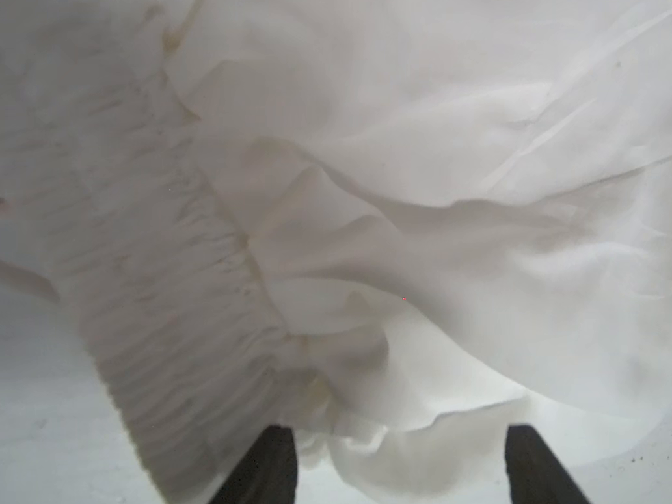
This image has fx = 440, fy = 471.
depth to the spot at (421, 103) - 14.8 cm
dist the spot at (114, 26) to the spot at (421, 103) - 9.4 cm
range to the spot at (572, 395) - 19.0 cm
